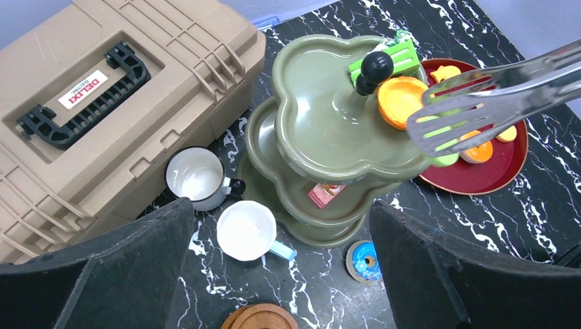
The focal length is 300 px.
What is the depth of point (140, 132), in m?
0.339
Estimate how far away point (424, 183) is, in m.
0.577
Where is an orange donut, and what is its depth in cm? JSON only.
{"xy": [479, 154], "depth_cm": 56.9}
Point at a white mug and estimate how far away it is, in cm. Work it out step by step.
Location: (246, 223)
Endpoints: (256, 202), (256, 258)
Size in pixels = 258 - 202 = 56 px
Real size ≈ 7.6 cm
Distance = focal length · real size / size in pixels = 300 · 7.6 / 56 = 40.7 cm
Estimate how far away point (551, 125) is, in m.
0.643
